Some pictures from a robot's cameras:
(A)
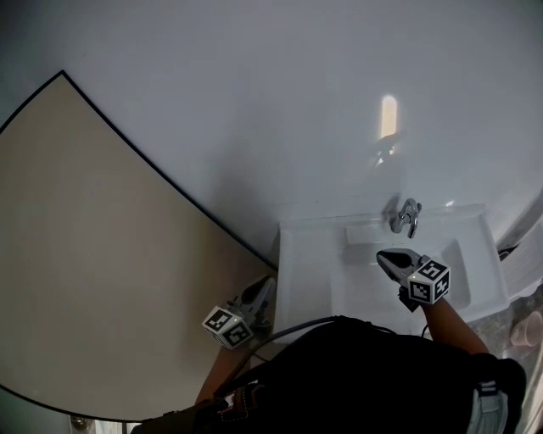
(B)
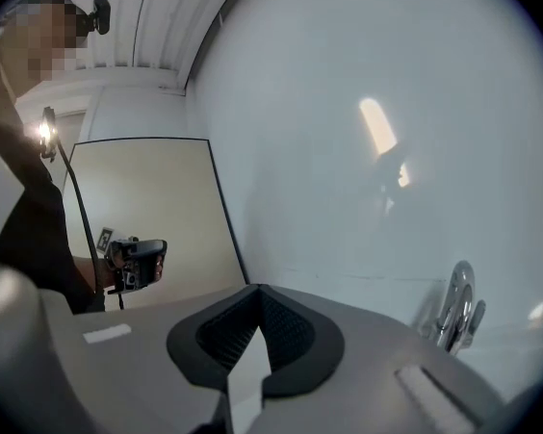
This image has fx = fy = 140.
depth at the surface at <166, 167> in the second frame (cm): 69.6
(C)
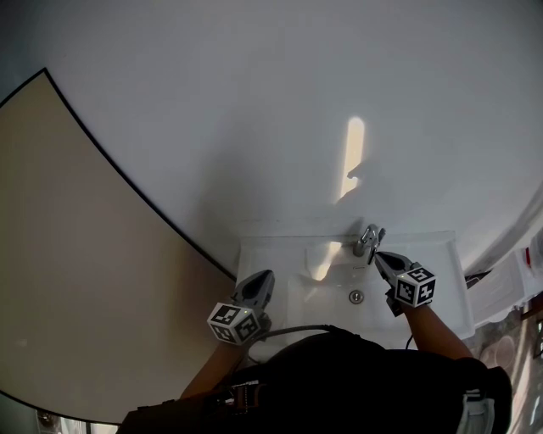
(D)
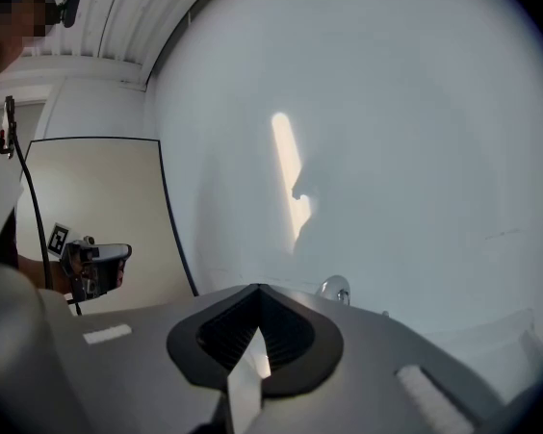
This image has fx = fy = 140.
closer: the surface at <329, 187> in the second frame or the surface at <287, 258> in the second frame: surface at <329, 187> in the second frame
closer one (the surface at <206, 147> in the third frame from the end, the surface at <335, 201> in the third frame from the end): surface at <335, 201> in the third frame from the end
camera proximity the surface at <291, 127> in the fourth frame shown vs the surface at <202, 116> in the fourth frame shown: surface at <291, 127> in the fourth frame shown
